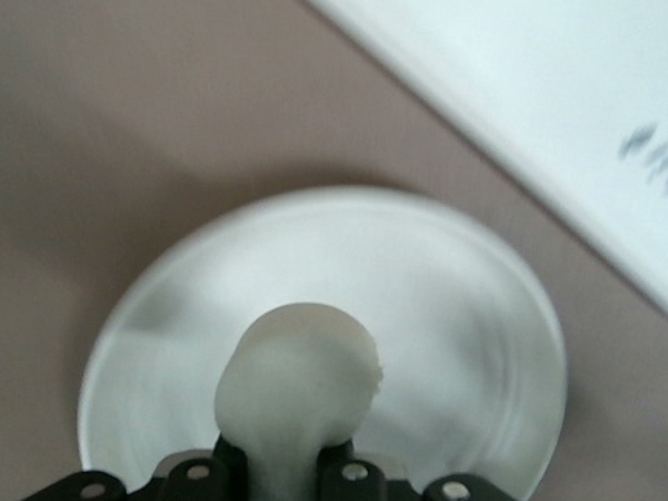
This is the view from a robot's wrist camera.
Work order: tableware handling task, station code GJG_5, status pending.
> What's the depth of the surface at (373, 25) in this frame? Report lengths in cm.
21.8
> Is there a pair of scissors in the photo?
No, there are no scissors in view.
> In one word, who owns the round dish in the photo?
Unknown
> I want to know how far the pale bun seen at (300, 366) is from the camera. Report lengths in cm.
12.4
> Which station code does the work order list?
The work order lists station code GJG_5.
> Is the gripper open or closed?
The gripper looks partly closed, with its jaws on either side of a pale, rounded object.
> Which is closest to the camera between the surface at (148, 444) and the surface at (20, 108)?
surface at (20, 108)
